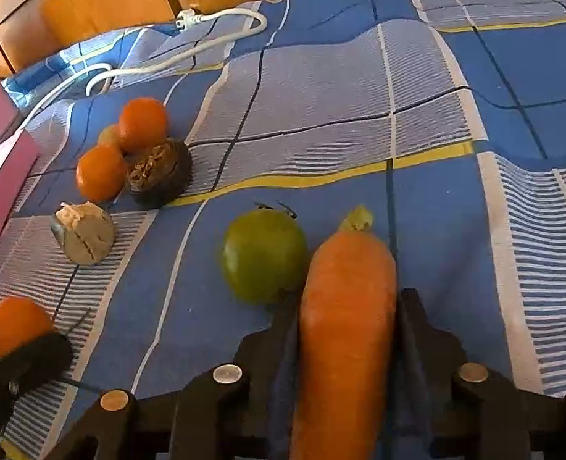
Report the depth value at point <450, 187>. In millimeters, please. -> That's 139 mm.
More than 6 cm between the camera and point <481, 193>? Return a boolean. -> true
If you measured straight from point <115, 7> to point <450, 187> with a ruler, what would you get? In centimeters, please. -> I get 50.5 cm.
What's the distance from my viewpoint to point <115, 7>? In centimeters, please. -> Close to 42.4 cm.
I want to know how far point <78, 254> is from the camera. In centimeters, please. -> Depth: 17.6 cm.
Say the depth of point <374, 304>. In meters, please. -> I'd estimate 0.100 m.
